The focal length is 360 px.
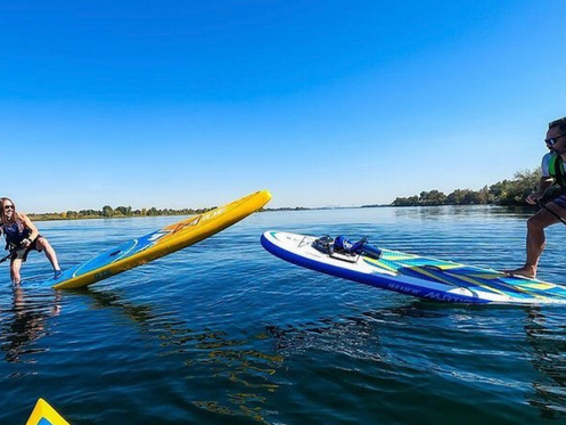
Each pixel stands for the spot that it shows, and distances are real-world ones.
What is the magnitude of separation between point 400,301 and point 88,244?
1860 cm

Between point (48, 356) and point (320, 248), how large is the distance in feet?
14.3

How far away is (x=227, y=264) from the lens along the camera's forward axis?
11.5 m

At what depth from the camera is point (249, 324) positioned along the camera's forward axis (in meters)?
5.56

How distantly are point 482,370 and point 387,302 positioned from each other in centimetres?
281

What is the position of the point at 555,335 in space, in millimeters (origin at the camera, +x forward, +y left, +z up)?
(4432, -3422, -1552)

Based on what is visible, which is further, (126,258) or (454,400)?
(126,258)

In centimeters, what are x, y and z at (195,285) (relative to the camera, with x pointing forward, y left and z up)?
(867, 207, -174)

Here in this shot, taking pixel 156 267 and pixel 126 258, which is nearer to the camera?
pixel 126 258

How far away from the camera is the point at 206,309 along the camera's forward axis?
6502 mm

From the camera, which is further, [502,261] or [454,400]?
[502,261]

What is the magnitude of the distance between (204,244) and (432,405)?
53.1 ft

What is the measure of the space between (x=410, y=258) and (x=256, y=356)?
13.3 feet

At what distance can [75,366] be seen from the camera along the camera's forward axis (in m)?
4.30

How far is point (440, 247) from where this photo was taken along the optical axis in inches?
515

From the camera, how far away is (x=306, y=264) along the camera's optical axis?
20.2 ft

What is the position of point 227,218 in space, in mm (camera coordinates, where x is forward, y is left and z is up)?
(7197, 1093, -122)

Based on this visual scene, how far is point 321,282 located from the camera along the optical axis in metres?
8.37

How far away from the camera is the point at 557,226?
19.5m

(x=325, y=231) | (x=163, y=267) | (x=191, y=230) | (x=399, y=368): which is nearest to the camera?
(x=399, y=368)

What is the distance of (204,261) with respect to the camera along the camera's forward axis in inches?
494

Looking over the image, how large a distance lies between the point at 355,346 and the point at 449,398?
1400 mm

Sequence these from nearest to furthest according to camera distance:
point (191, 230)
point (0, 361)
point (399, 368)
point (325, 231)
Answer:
point (399, 368), point (0, 361), point (191, 230), point (325, 231)
